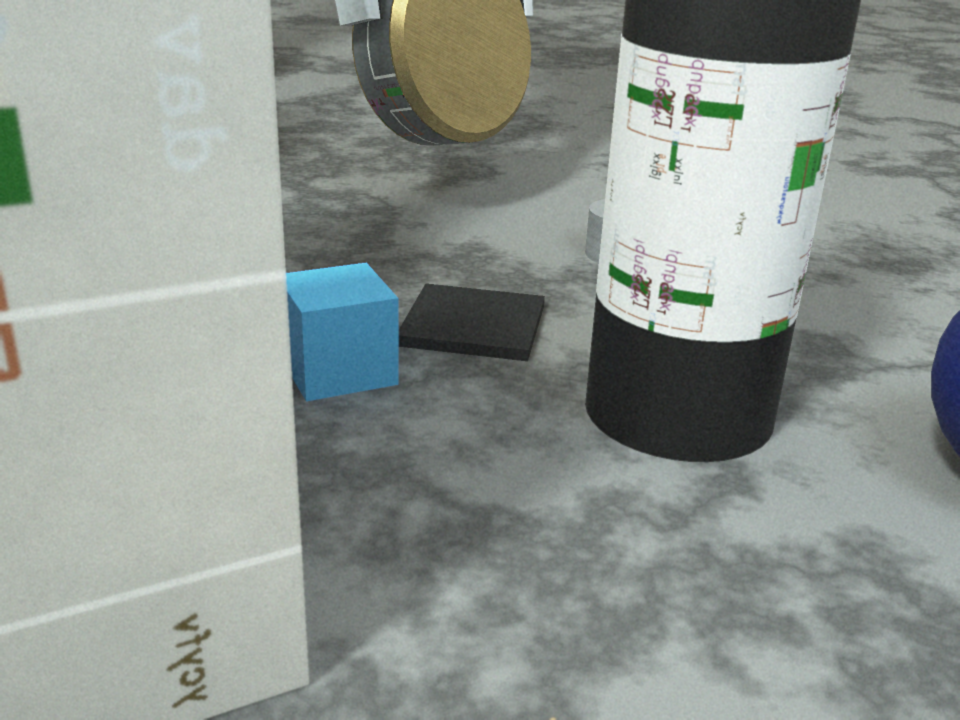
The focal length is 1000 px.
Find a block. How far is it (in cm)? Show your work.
Position in the image: (342, 331)
Edge pixels: (340, 266), (347, 393)
Size in the image = √((347 − 340)² + (393 − 266)²) = 127 px
Real size ≈ 4.3 cm
Distance from the camera = focal length × real size / size in the image = 1000 × 4.3 / 127 = 33.9 cm
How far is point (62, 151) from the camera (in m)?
0.143
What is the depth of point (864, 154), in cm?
60.2
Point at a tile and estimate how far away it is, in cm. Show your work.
Position in the image: (472, 322)
Edge pixels: (408, 314), (537, 328)
Size in the image = √((537 − 408)² + (328 − 314)²) = 130 px
Real size ≈ 4.8 cm
Distance from the camera = focal length × real size / size in the image = 1000 × 4.8 / 130 = 36.9 cm
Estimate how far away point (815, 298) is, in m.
0.406
